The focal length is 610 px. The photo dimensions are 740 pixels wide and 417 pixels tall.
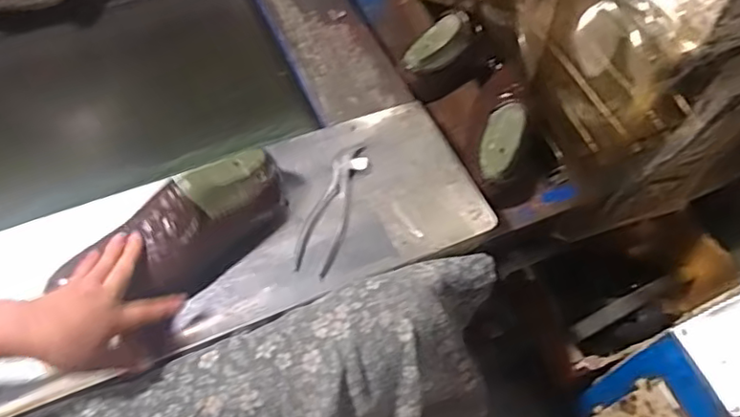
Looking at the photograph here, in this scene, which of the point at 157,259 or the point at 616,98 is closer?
the point at 157,259

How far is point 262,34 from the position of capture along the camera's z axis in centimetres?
93.5

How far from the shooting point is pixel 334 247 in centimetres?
72.8

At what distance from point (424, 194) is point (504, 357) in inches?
17.86

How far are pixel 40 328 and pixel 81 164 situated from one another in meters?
0.413

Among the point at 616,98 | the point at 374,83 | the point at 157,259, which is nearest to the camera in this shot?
the point at 157,259

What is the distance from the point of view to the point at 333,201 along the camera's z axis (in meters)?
0.757

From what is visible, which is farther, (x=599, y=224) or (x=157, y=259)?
(x=599, y=224)

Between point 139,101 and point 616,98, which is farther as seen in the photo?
point 139,101

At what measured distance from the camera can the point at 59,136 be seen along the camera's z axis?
898 millimetres

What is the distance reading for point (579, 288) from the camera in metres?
1.266

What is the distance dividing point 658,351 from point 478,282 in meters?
0.307

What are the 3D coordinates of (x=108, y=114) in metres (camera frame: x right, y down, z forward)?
(-0.387, -0.140, 0.903)

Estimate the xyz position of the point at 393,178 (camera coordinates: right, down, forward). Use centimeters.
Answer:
(3.0, -3.9, 78.5)

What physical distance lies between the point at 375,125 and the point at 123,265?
36.5 cm

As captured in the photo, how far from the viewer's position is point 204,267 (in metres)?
0.692

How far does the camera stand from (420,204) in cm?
76.7

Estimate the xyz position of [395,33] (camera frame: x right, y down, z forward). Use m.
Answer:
(0.043, -0.297, 1.039)

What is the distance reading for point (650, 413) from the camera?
3.026 ft

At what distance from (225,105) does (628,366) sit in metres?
0.724

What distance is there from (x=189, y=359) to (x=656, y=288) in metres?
0.942

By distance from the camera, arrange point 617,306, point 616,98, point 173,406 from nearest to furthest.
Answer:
point 173,406 < point 616,98 < point 617,306

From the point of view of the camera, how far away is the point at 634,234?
4.468 ft
